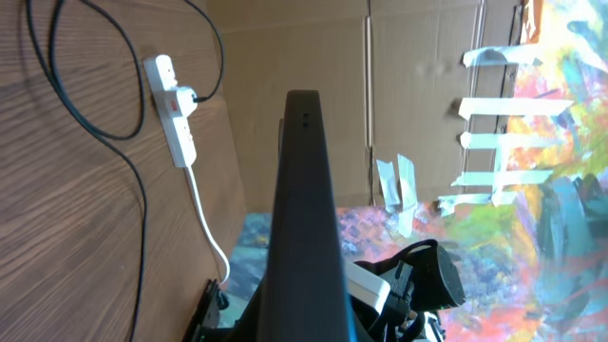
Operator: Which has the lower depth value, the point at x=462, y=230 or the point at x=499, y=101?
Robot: The point at x=499, y=101.
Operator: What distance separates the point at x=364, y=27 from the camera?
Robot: Approx. 87.3 centimeters.
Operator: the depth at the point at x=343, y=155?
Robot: Approx. 102.7 centimeters.
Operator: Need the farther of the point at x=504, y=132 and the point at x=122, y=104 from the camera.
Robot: The point at x=504, y=132.
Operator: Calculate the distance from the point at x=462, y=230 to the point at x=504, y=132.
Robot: Approx. 38.0 centimeters.
